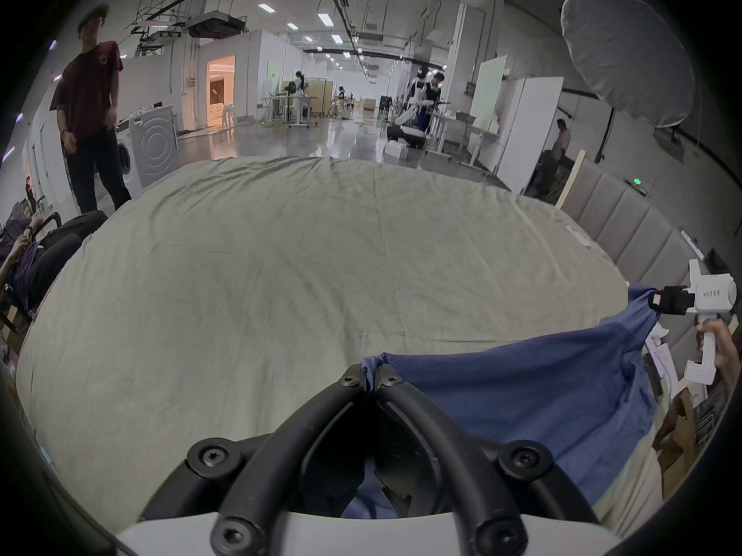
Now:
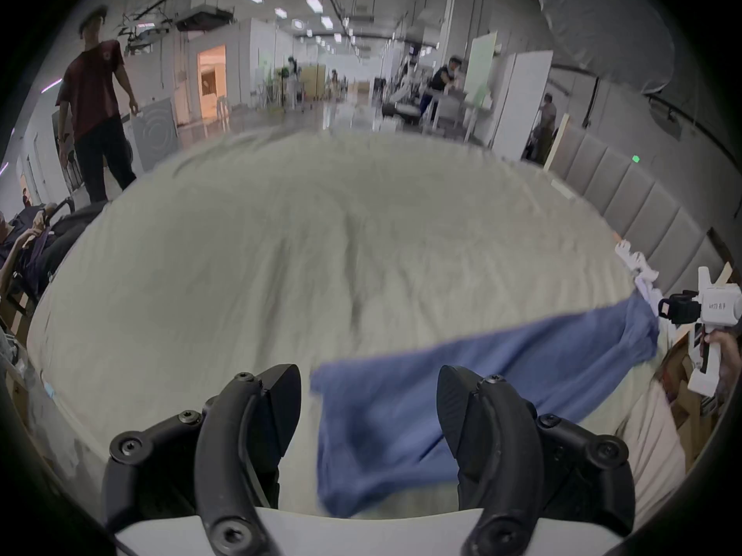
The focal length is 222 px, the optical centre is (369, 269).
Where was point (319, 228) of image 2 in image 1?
[296, 340]
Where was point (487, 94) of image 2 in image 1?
[494, 119]
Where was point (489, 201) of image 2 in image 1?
[504, 275]
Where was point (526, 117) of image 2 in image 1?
[535, 145]
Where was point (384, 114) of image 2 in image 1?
[389, 136]
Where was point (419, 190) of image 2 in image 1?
[425, 267]
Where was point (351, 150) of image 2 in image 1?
[347, 196]
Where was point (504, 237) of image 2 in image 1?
[520, 334]
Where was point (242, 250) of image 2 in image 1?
[206, 365]
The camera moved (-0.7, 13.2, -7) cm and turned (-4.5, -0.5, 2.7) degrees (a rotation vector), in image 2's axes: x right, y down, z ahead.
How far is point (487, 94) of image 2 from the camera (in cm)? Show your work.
Same point in image 1: (494, 119)
Lens distortion: too large to triangulate
Estimated depth ≈ 255.4 cm
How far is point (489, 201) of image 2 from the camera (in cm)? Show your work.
Same point in image 1: (504, 275)
Lens distortion: too large to triangulate
Estimated depth ≈ 47.1 cm
